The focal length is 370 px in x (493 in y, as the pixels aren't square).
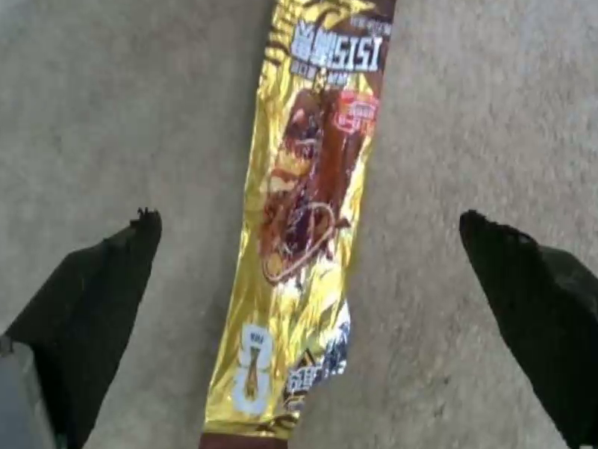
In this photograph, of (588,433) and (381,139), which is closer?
(588,433)

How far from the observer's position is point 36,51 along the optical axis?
7.74 inches

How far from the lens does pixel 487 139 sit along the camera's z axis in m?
0.243

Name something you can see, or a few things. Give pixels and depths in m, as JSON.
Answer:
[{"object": "wrapper", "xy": [307, 209], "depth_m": 0.200}]

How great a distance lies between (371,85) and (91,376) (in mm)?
188

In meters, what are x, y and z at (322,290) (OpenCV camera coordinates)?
(0.012, 0.026, 0.194)

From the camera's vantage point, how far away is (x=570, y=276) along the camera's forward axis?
3.46 inches

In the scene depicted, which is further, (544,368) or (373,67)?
(373,67)

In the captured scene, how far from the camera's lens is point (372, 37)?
22.2cm

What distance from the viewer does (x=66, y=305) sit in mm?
76

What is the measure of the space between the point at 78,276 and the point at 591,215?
0.300 m

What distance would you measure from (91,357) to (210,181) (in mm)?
133

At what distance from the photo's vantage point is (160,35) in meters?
0.209

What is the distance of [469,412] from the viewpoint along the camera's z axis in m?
0.223

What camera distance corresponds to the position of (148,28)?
0.209 meters

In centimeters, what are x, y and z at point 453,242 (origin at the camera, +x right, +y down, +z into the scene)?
(9.6, 0.8, 23.1)

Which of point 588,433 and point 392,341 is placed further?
point 392,341

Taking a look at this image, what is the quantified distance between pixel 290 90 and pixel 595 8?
0.232 m
